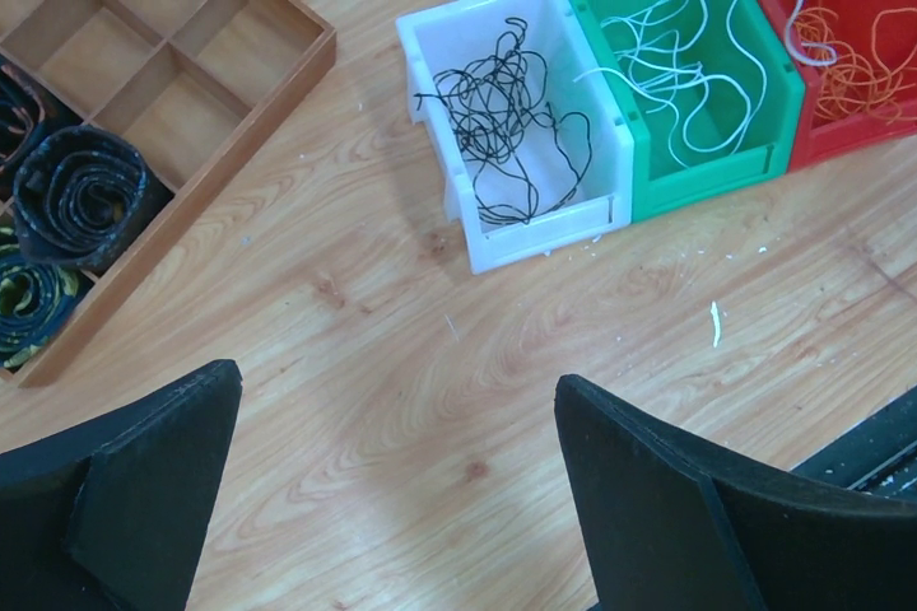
What is the depth value of the wooden divided box at <184, 73>?
About 44.0 cm from the camera.
Measure the sideways offset of the small white scrap at <716, 321> from the jaws.
Something like 23.4 cm right.
gripper to the white bin at <450, 32>: go left or go right?
Right, judging by the image.
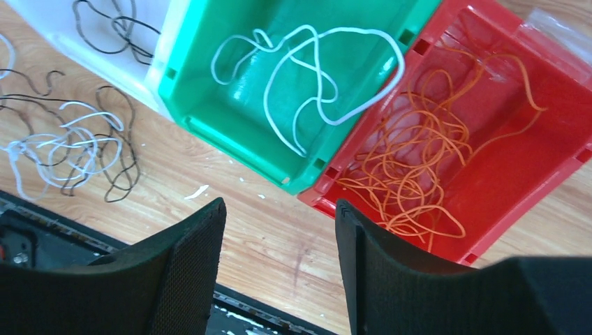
What is the depth value of the small white scrap at <202, 188>?
About 31.6 cm from the camera.
Measure the sideways offset of the white bin at <48, 14> from the jaws.
Something like 17.4 cm left.
gripper to the small white scrap at <202, 188>: go left or go right?
Left, judging by the image.
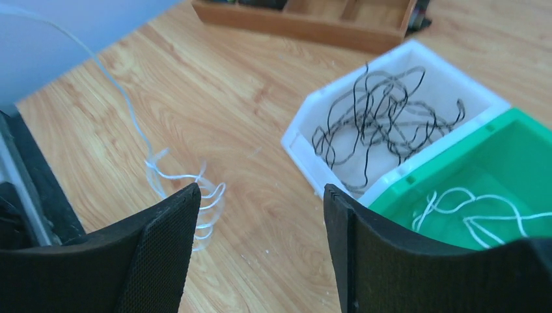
What is the depth value of the wooden compartment tray at <361, 29>?
About 38.0 cm from the camera.
Measure the sideways offset of the wooden compartment tray at <361, 29> from the jaws.
Something like 12.5 cm right.
gripper to the white bin at <447, 86>: go left or go right?
Right, judging by the image.
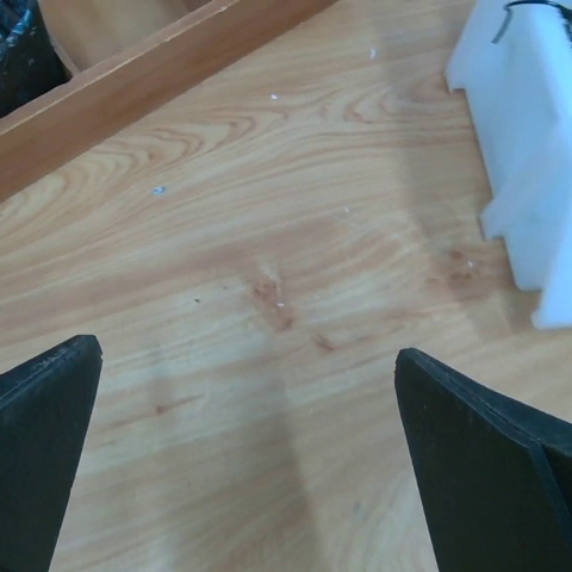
What is the depth value of the wooden divided box at <141, 48>?
About 23.0 cm from the camera.
Measure the sideways offset of the wooden divided box at <141, 48> from the jaws.
Something like 5.1 cm left.
